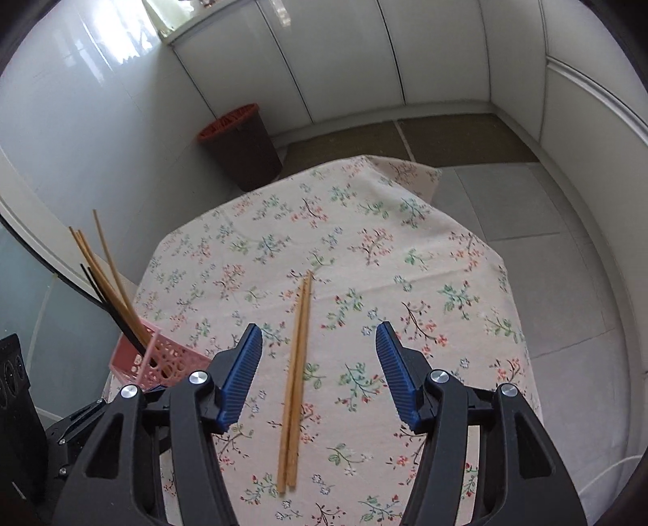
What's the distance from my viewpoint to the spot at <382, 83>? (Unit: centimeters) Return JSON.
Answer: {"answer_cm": 75.6}
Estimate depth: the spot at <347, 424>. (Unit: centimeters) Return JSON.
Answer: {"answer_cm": 19.3}
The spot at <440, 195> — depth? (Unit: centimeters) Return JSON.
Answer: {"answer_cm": 63.3}
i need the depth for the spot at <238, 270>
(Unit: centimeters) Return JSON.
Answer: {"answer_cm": 34.3}
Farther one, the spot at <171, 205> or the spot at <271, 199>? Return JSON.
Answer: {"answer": "spot at <171, 205>"}
